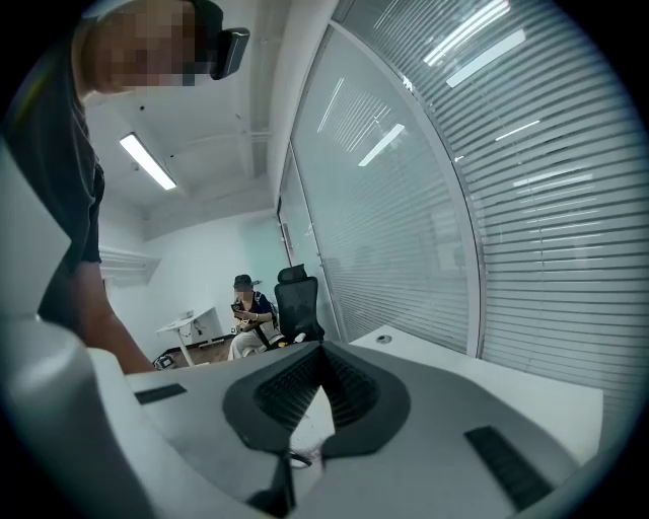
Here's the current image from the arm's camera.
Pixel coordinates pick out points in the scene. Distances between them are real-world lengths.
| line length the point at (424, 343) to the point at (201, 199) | 160.7 inches |
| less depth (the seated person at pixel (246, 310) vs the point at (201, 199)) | the seated person at pixel (246, 310) |
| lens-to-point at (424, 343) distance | 18.2 inches |
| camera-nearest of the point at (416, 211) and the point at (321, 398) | the point at (321, 398) |
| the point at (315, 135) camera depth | 33.1 inches |
